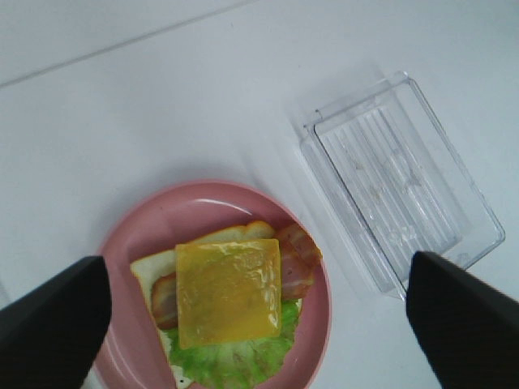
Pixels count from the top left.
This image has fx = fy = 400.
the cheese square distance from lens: 334 millimeters.
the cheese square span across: 86 millimeters.
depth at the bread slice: 333 millimeters.
